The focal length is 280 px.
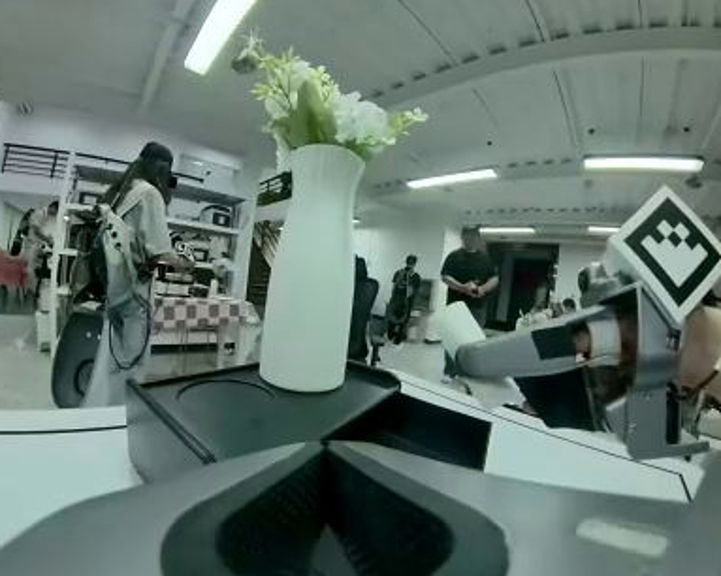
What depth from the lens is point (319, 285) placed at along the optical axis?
9.94 inches

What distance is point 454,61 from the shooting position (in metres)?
2.00

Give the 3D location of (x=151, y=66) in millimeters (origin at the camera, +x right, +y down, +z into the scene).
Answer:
(-1880, -2149, 1870)

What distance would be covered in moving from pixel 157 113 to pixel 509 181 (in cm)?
469.9

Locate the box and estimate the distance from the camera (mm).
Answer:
(243,405), 203 mm

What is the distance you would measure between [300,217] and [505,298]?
550.1 cm

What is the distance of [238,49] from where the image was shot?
192.9cm

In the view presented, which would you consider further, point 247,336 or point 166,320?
point 247,336

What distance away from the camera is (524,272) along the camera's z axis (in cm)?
482.6

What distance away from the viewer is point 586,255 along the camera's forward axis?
4.26 meters

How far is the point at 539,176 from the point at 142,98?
479.0cm

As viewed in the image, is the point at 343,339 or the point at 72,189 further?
the point at 72,189

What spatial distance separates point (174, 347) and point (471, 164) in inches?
178.01

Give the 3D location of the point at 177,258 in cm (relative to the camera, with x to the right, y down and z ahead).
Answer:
(-81.1, -14.2, 111.4)

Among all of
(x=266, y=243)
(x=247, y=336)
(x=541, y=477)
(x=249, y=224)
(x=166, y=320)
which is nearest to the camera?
(x=541, y=477)

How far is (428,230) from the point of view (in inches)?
202.80

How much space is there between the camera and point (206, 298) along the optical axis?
1.63 meters

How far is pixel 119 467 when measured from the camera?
16.4 centimetres
